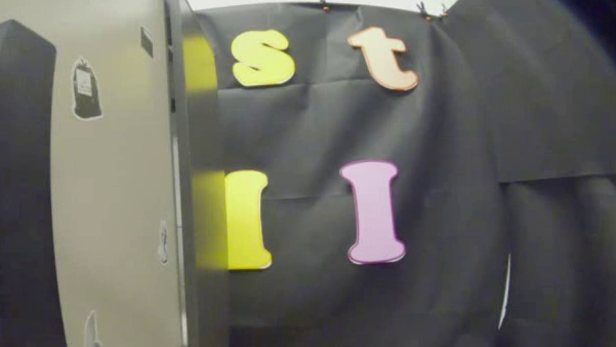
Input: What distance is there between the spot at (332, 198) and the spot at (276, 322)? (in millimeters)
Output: Approx. 354 millimeters.
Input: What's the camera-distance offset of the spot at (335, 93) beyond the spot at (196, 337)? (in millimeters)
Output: Approx. 601 millimeters.
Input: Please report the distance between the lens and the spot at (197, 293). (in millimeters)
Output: Approx. 346 millimeters.
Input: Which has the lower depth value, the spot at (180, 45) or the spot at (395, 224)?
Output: The spot at (180, 45).
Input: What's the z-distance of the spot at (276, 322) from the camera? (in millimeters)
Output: Approx. 704 millimeters.
